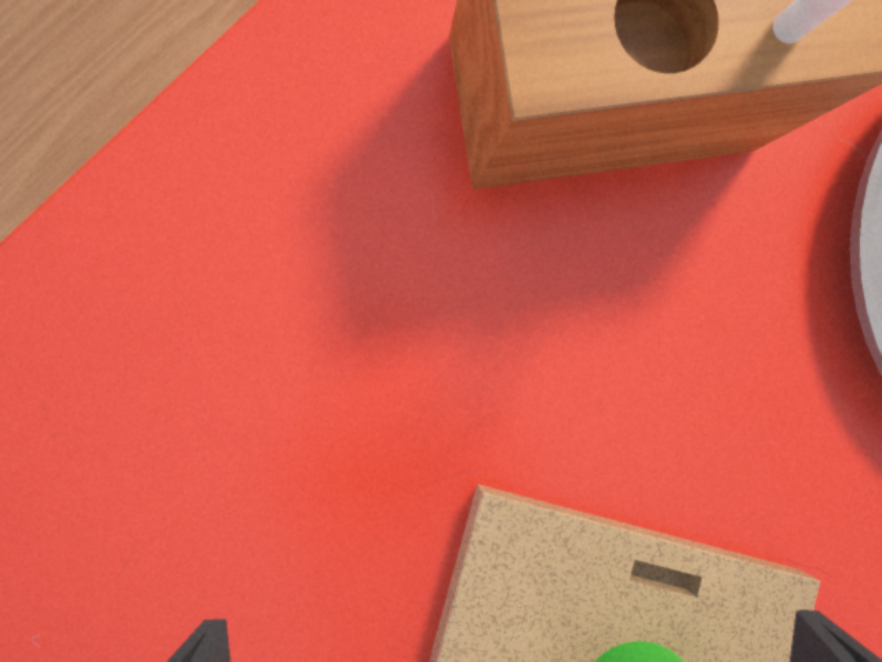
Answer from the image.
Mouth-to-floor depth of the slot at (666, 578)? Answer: around 0.007 meters
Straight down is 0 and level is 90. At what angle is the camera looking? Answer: around 5 degrees
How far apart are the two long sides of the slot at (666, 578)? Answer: around 0.006 meters
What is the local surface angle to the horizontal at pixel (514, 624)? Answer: around 0 degrees
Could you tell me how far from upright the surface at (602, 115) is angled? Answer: around 1 degree
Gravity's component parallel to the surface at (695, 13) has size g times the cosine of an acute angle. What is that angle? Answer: around 0 degrees
